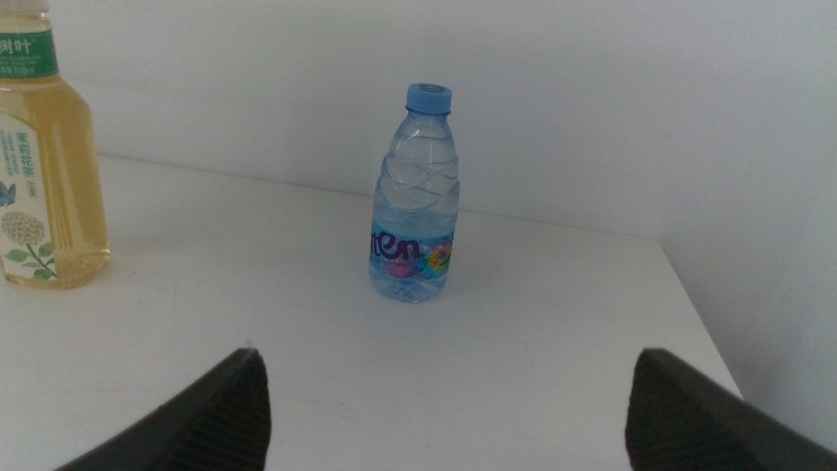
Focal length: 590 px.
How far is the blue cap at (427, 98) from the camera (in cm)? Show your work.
True size ≈ 3.0 cm
Opposite edges: (407, 96), (450, 101)
Size in pixels = sqrt((450 - 407)^2 + (101 - 96)^2) = 43 px
Distance = focal length * true size / size in pixels = 590 * 3.0 / 43 = 41.2 cm
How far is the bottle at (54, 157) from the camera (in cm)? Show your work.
True size ≈ 16.1 cm
Opposite edges: (54, 55), (54, 288)
Size in pixels = 288 - 55 = 233 px
Distance = focal length * true size / size in pixels = 590 * 16.1 / 233 = 40.8 cm
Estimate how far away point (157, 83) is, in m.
0.627
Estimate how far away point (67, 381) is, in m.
0.349
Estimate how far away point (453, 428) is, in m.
0.361
